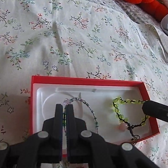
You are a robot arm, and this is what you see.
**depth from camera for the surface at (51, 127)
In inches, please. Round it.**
The surface at (51, 127) sits about 3 inches away.

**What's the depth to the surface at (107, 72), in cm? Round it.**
27 centimetres from the camera.

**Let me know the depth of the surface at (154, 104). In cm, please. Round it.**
Around 15 centimetres.

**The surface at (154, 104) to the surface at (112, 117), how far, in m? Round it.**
My estimate is 0.06 metres.

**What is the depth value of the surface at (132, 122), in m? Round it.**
Its depth is about 0.18 metres.

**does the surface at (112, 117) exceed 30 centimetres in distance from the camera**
No.

